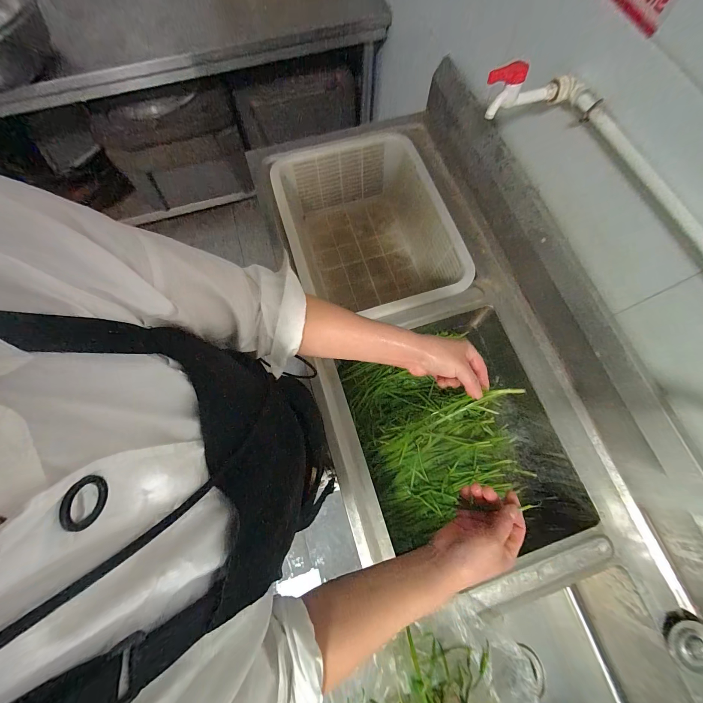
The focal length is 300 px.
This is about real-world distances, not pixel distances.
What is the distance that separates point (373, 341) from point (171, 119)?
2548mm

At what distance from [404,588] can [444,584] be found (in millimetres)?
47

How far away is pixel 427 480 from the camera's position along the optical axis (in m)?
0.788

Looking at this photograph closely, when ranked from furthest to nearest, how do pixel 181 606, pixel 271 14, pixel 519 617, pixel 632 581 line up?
1. pixel 519 617
2. pixel 632 581
3. pixel 271 14
4. pixel 181 606

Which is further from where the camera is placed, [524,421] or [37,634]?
[524,421]

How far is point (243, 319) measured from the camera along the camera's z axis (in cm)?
33.1

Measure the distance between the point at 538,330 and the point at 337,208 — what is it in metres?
0.907

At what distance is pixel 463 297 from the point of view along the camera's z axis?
809 mm

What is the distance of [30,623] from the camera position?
0.125m

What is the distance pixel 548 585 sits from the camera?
582 mm

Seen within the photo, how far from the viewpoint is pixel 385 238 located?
1236mm

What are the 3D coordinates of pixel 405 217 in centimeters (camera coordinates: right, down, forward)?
(22.0, -54.4, 122.0)

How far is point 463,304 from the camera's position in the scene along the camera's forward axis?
0.805 meters

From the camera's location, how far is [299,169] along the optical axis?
1.176 metres

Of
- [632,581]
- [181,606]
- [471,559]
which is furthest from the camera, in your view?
[632,581]

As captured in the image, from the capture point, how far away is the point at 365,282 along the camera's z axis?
114.8 centimetres

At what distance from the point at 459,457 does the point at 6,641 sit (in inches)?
32.16

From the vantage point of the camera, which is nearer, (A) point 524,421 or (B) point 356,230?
(A) point 524,421

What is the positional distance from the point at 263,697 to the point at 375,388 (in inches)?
25.16

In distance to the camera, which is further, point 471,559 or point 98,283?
point 471,559

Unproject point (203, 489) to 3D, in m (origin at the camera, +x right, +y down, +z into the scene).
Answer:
(-0.104, 0.097, 0.211)

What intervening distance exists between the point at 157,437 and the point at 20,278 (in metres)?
0.107

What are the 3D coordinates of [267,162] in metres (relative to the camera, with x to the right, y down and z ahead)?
(-0.325, -0.730, 1.158)
